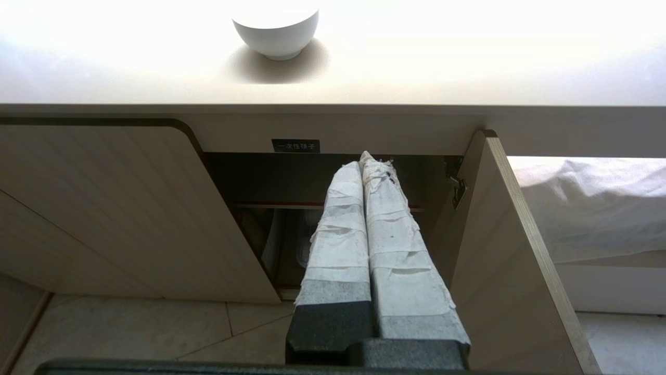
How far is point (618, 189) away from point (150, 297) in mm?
1377

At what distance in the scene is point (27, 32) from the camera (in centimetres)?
50.1

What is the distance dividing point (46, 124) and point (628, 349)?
1.58 meters

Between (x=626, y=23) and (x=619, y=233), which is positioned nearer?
(x=626, y=23)

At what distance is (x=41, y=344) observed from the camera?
3.758ft

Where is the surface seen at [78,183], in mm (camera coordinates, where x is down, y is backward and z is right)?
(-12, -556, -429)

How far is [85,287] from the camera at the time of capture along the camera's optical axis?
109.0 centimetres

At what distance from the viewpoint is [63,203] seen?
62.1 cm

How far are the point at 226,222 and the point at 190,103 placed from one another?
0.29 metres

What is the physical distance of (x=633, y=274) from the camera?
0.86m

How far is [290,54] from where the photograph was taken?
434mm

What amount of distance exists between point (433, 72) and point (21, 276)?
4.306ft

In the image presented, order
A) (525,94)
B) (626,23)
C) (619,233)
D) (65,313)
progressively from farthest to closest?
(65,313) → (619,233) → (626,23) → (525,94)

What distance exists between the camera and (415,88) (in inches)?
16.26

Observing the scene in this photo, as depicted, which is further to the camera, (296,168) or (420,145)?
(296,168)

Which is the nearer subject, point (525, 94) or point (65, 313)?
point (525, 94)

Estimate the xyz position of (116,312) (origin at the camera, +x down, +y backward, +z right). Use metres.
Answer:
(0.437, -1.193, -0.783)

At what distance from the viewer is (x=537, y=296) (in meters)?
0.33

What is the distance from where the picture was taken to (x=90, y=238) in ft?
2.48

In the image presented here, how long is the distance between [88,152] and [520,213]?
0.58 metres

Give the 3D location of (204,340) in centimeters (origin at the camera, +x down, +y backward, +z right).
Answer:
(50.8, -113.1, -44.4)

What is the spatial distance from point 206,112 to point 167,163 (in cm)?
13.4

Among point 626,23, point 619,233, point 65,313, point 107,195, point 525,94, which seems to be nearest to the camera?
point 525,94
